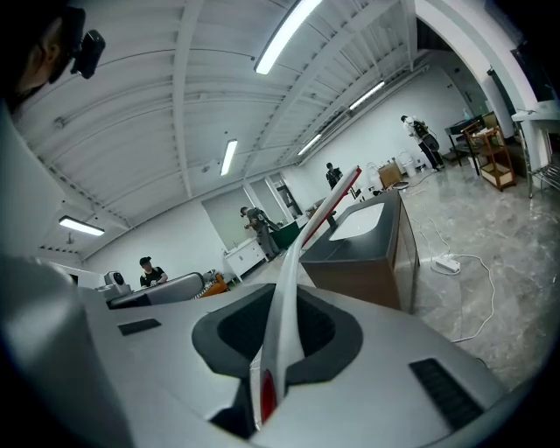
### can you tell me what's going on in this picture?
it's a tilted wide-angle view from a gripper in a big white room with a shiny grey floor, with a few people standing around near desks and cabinets.

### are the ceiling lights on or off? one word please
on

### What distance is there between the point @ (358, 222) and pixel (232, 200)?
13.8 ft

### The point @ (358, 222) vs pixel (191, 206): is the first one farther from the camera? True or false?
false

